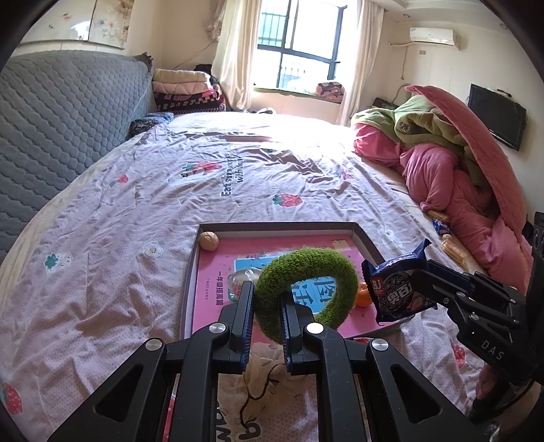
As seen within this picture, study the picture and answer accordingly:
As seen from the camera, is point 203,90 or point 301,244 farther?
point 203,90

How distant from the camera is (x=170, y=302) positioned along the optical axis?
25.6cm

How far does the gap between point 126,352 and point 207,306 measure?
13.0 cm

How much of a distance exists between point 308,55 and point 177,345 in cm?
387.7

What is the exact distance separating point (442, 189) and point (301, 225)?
21.28 inches

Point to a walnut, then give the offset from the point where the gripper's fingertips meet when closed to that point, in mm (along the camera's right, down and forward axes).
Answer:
(208, 240), offset (-97, -22, 199)

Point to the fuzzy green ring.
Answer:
[306, 289]

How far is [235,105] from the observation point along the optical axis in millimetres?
2150

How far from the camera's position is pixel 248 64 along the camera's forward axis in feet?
6.205

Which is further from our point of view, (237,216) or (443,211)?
(443,211)

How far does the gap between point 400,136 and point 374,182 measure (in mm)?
390

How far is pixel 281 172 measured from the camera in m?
0.609

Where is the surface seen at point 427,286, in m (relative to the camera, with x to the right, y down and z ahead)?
(0.126, 0.042, 0.128)

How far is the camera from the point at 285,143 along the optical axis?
81.4 cm

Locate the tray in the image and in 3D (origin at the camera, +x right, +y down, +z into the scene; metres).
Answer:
(368, 241), at (0.184, 0.015, 0.358)

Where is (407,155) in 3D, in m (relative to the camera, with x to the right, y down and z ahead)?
(0.571, -0.320, 0.683)

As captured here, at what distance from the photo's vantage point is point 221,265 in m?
0.322

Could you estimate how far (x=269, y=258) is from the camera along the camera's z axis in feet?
1.124

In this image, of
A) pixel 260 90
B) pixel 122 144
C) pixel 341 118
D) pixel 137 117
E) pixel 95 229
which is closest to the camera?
pixel 95 229

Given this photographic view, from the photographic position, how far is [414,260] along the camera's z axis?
0.451ft

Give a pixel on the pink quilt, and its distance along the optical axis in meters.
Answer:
(442,177), 0.500 meters

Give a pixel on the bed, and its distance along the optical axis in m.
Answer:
(135, 238), 0.326 m
